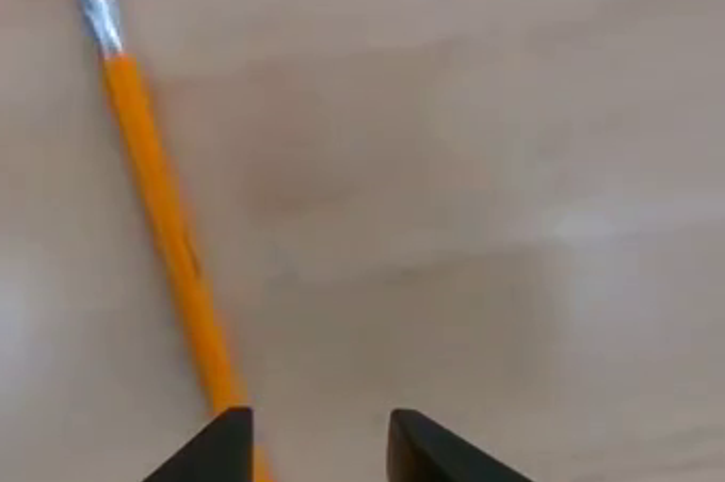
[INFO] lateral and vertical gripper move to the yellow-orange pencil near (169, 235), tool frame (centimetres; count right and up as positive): (-3.1, 2.3)
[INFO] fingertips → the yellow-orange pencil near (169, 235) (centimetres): 6.1
